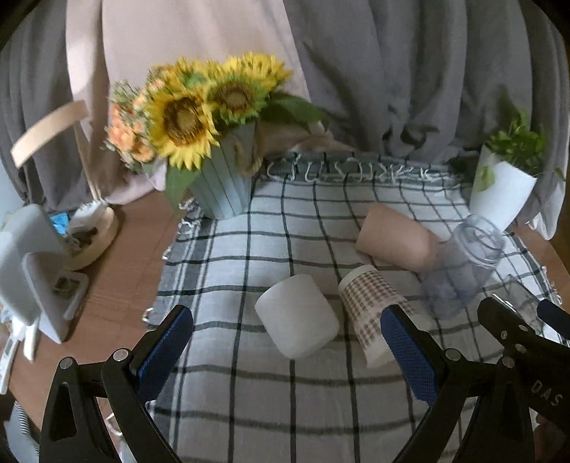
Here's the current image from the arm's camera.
real distance the point at column 149, row 129 to the point at column 351, row 394 (centimeters): 34.5
far object the point at column 208, row 303 vs the point at column 197, row 104: point at column 208, row 303
the point at column 149, row 129 distance to camera (centimeters): 19.8
which farther the point at column 400, row 220 or the point at column 441, row 355: point at column 400, row 220
distance from the point at column 197, row 104 to the point at column 441, row 355 (centimeters): 26.4
range to the point at column 351, row 394 (centimeters): 17.6
direct distance the point at column 208, row 303–the point at column 311, row 358 (centimeters): 14.0
